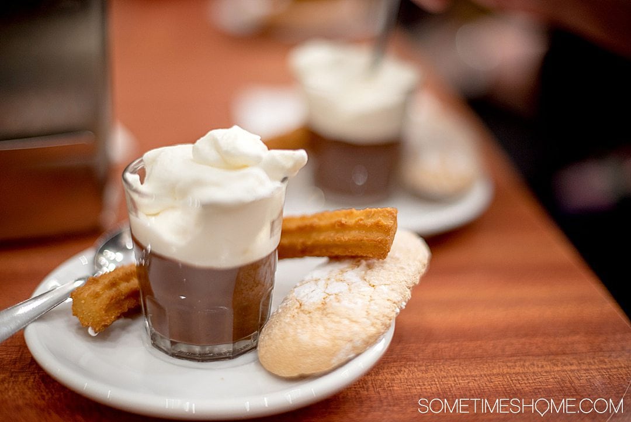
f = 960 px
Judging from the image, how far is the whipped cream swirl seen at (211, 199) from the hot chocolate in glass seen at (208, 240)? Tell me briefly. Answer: I'd say 1.8 centimeters.
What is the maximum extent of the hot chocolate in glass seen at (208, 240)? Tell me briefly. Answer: My estimate is 8.9 centimeters.
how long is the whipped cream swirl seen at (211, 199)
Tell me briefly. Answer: I'd guess 7.0 centimeters.
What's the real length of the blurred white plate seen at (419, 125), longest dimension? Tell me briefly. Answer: I'd say 17.9 centimeters.
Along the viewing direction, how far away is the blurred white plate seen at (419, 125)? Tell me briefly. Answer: It's about 64.3 centimeters away.
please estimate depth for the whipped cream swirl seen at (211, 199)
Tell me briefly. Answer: Somewhere near 34.9 centimeters.
